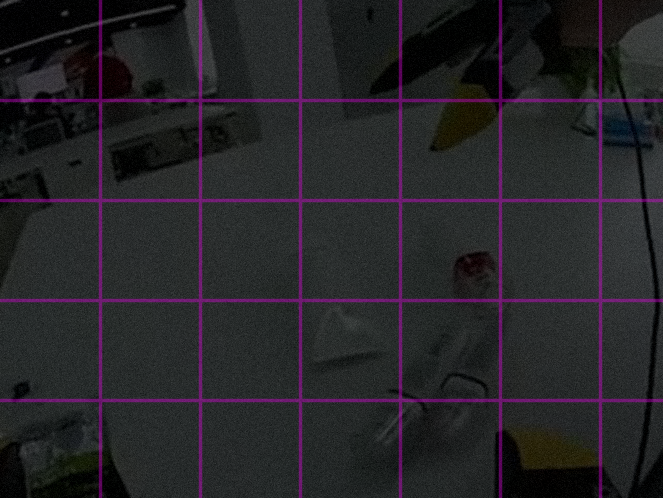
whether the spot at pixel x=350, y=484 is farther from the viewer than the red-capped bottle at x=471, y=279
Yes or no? no
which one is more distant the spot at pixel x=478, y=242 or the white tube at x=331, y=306 the spot at pixel x=478, y=242
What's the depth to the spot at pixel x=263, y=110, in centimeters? roughly 276.6 cm
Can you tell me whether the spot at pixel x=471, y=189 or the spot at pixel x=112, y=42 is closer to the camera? the spot at pixel x=471, y=189
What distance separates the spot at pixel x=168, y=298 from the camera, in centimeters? roughly 42.7 cm
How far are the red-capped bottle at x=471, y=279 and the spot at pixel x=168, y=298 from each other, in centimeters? roughly 29.8 cm
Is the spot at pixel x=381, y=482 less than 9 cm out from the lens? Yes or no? no
